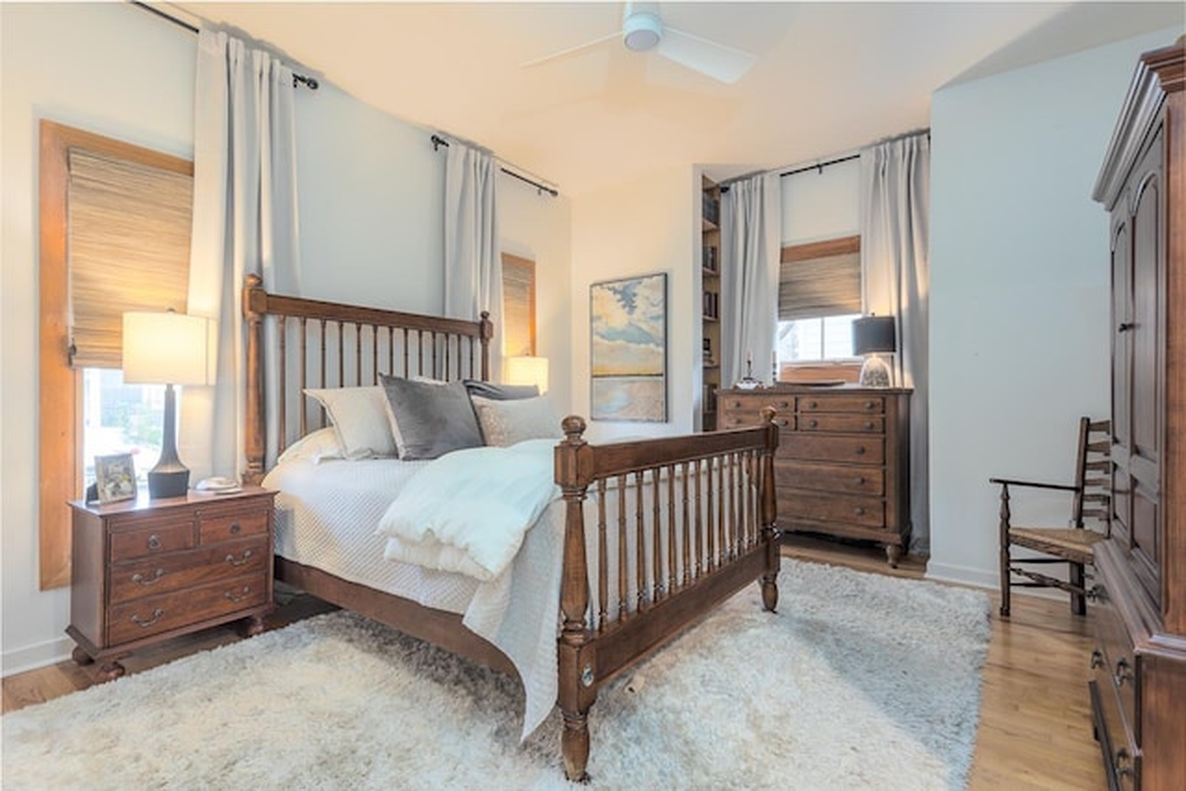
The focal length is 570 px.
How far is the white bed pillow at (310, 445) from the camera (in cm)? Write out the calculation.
Edge pixels: (277, 459), (342, 447)
Actual size ≈ 32.0 cm
Size in the image = √((342 − 277)² + (459 − 447)²) = 66 px
Depth = focal length × actual size / size in the image = 570 × 32.0 / 66 = 276.4 cm
